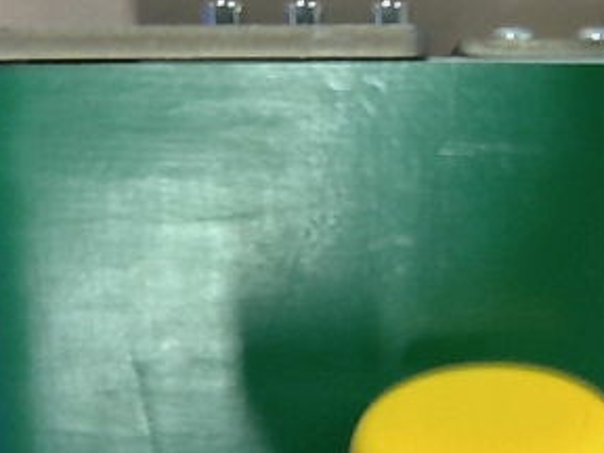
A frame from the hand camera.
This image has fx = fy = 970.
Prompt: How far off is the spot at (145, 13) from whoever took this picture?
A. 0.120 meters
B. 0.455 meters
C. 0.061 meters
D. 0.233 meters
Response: D. 0.233 meters

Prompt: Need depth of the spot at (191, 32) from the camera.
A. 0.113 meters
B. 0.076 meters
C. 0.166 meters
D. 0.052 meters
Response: C. 0.166 meters

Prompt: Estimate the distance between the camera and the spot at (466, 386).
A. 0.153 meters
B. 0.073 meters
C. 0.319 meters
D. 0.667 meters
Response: A. 0.153 meters

